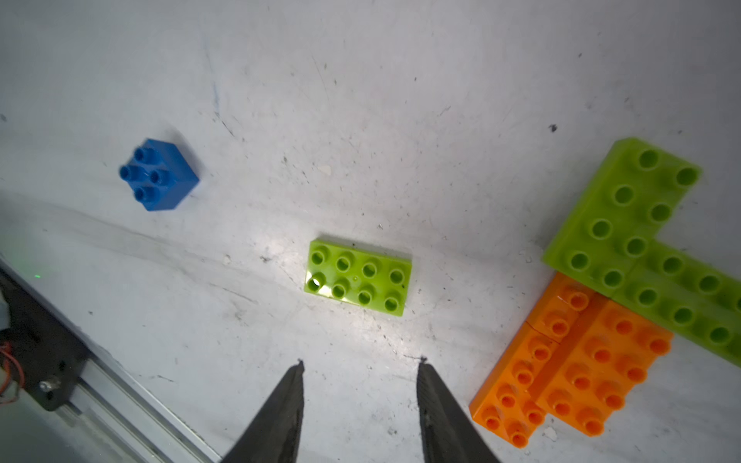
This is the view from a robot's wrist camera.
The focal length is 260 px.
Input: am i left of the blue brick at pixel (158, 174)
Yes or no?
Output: no
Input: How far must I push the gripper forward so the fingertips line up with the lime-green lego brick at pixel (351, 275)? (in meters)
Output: 0.065 m
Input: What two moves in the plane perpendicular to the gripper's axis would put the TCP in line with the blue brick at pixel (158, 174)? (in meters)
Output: 0.131 m left, then 0.045 m up
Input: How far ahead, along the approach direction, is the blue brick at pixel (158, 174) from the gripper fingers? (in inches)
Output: 3.9 in
